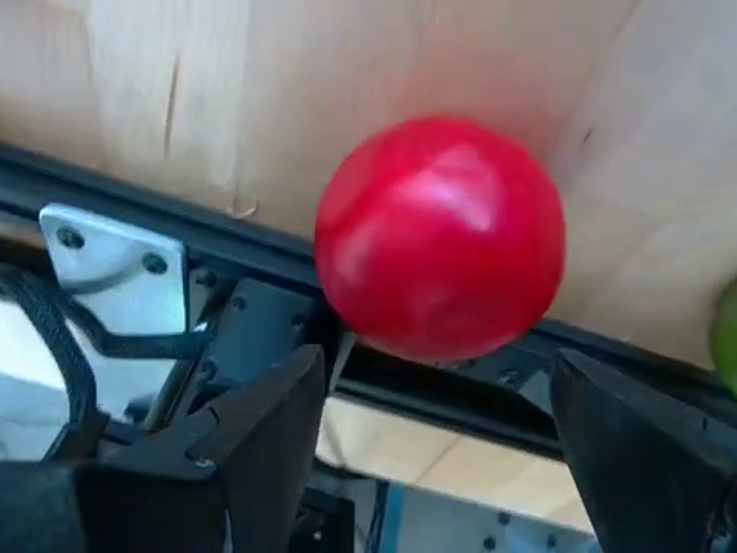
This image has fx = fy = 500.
**Question:** Check whether the point at column 489, row 435 lies at a greater depth than the point at column 717, row 120.
(A) Yes (B) No
**Answer:** A

**Question:** camera to the point at column 438, row 433 distance pls
(A) 276 millimetres (B) 404 millimetres
**Answer:** A

**Question:** Looking at this photo, what's the depth of the point at column 512, row 413?
(A) 568 millimetres (B) 364 millimetres (C) 150 millimetres (D) 233 millimetres
**Answer:** D

**Question:** Looking at this photo, what's the depth of the point at column 618, row 409?
(A) 142 millimetres (B) 75 millimetres
**Answer:** B

